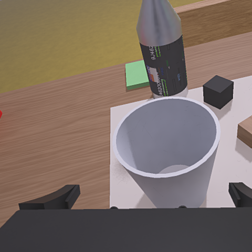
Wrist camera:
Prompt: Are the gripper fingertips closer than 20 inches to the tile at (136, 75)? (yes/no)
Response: yes

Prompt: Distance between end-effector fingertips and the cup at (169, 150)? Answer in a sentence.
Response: Measured at the fingertips, my distance to the cup at (169, 150) is 3.7 inches.

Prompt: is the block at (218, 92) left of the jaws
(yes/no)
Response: no

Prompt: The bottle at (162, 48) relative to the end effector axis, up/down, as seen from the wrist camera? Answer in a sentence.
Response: In the tool frame, the up-or-down offset from the tool line to the bottle at (162, 48) is 3.9 inches up.

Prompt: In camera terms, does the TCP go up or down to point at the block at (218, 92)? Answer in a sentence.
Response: Aiming the end effector at the block at (218, 92) requires, in the camera image, a move up.

